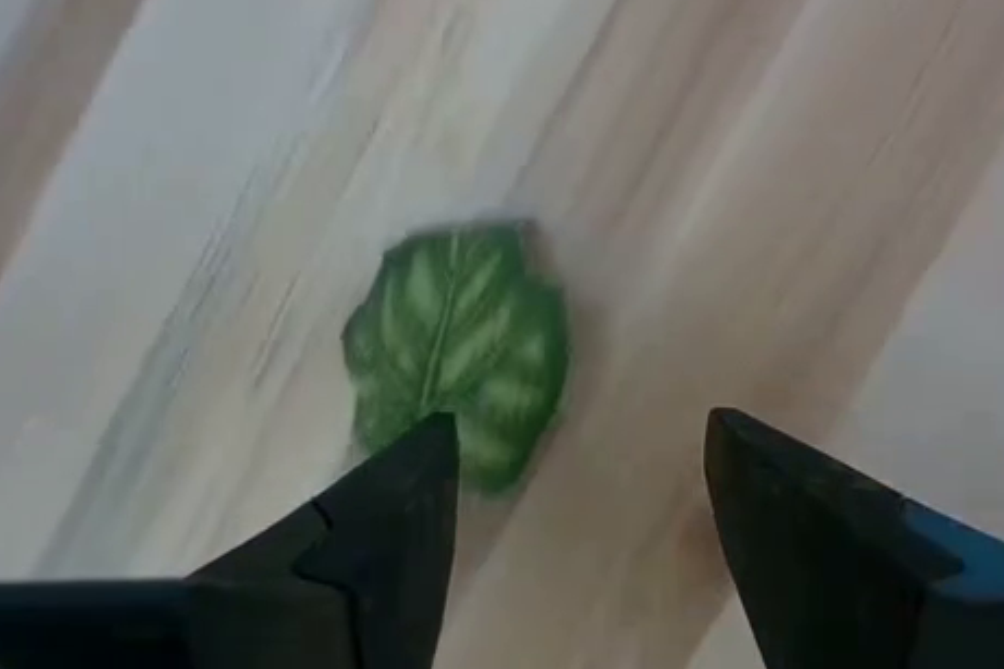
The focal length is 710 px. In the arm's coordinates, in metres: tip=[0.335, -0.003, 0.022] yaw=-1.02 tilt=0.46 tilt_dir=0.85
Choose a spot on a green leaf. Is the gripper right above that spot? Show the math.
Green leaf: pixel (460, 349)
Spot straight below the gripper: (591, 431)
Gap right in the image ~ -0.023 m
Gap up in the image ~ 0.016 m
Image right, in the arm's axes = (cos(yaw), sin(yaw)) = (cos(-1.02), sin(-1.02)) = (0.523, -0.852)
Image up, in the arm's axes = (-sin(yaw), cos(yaw)) = (0.852, 0.523)
Move = gap right * image right + gap up * image up = -0.023 * (0.523, -0.852) + 0.016 * (0.852, 0.523) = (0.002, 0.028) m
Target = tip + move = (0.335, -0.003) + (0.002, 0.028) = (0.337, 0.025) m
Length of the move = sqrt(0.002**2 + 0.028**2) = 0.028 m
Lined up (within 0.02 m)? 0.028 >= 0.02, so no
